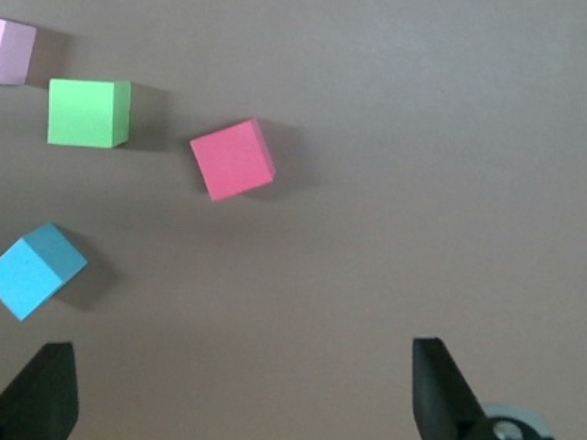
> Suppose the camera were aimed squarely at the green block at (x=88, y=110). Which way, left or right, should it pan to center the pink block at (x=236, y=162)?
right
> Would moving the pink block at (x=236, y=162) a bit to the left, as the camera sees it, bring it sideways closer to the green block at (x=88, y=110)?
yes
